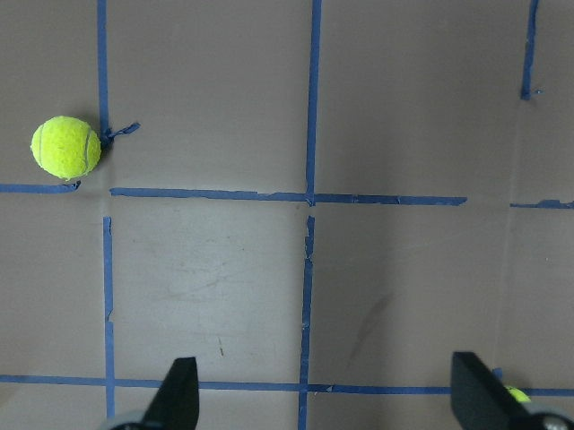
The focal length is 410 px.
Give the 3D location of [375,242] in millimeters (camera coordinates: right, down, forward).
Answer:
(101, 34, 497)

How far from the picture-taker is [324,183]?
0.49m

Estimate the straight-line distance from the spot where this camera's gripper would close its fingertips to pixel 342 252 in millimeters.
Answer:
342

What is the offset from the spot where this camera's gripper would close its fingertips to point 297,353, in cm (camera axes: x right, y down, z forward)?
(-0.4, 11.5, 35.5)

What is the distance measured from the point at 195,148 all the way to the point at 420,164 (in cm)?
26.3

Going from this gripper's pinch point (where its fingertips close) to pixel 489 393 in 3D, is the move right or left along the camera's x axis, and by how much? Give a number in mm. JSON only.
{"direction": "right", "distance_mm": 44}

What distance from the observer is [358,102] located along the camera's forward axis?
1.557 ft

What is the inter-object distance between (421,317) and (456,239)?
0.10 meters

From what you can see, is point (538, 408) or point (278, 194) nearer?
point (278, 194)

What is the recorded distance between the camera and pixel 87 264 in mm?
499

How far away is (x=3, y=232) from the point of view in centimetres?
49.4

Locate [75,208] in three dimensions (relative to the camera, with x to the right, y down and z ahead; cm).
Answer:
(-25.4, -0.7, 49.0)

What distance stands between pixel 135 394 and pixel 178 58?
41.3 centimetres

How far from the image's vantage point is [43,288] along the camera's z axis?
19.81 inches

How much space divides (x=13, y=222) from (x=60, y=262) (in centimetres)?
7.2

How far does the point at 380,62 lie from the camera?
0.47 m

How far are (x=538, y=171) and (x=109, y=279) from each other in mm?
526

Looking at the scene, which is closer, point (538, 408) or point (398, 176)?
point (398, 176)

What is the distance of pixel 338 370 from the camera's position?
51.8cm

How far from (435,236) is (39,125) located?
0.48 m

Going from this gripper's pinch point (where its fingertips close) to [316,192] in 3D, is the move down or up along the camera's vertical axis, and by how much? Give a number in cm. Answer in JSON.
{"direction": "up", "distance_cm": 8.5}

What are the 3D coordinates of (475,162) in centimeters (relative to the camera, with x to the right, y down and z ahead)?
(21.6, -6.0, 48.4)

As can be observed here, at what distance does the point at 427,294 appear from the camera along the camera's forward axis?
0.51m

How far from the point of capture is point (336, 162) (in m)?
0.48
